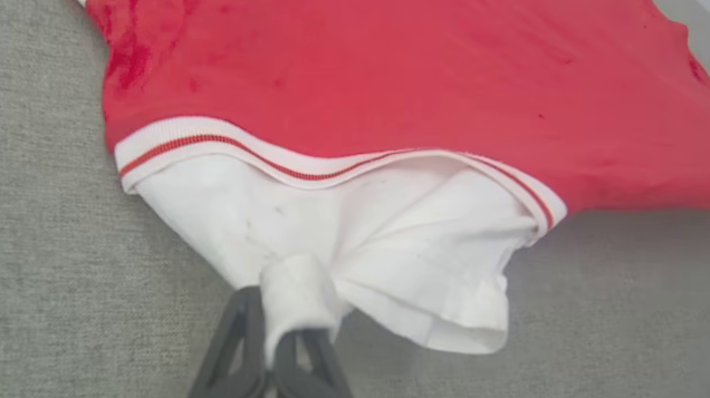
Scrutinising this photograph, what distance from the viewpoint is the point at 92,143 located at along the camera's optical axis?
0.181 meters

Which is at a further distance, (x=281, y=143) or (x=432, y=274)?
(x=281, y=143)

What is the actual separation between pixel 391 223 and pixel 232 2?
140 millimetres

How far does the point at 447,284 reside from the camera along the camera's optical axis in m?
0.157

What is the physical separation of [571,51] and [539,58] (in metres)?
0.036

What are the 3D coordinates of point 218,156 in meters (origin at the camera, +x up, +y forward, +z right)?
(0.014, 0.171, -0.043)

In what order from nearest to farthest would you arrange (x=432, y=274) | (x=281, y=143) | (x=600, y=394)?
(x=432, y=274), (x=281, y=143), (x=600, y=394)

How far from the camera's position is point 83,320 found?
15.4 centimetres

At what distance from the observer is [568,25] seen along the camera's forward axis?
38.5 centimetres

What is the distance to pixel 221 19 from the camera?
0.234 metres

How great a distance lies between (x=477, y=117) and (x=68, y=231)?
0.622ft

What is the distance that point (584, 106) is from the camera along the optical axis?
33.1 centimetres

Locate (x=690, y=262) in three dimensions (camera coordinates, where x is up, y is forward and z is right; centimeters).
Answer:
(-3.6, 31.9, 18.6)

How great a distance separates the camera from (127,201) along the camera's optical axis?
0.177m

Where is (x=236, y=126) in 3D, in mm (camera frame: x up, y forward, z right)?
(25, 186, -40)

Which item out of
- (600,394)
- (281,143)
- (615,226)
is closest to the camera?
(281,143)

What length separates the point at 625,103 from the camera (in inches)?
13.97

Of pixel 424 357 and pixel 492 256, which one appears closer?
pixel 492 256

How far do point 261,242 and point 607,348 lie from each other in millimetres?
185

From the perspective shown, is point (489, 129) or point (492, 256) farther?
point (489, 129)

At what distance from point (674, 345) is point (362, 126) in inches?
7.72

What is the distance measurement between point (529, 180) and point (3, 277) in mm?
163

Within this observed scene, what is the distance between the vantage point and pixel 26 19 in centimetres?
19.5
